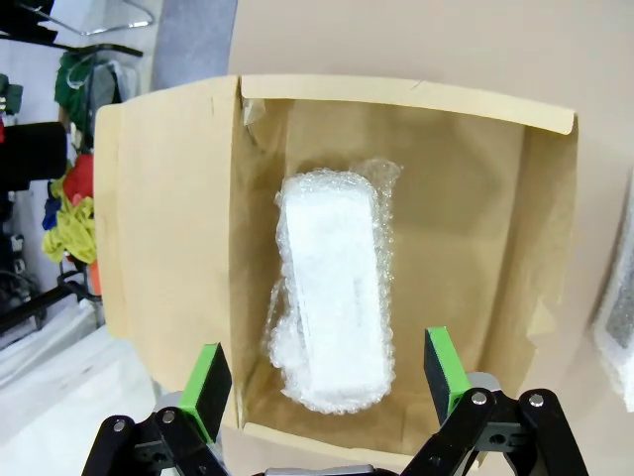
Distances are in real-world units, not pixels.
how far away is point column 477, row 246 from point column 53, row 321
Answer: 69.1 in
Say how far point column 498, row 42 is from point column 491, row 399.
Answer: 9.6 in
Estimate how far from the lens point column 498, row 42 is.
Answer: 8.4 in
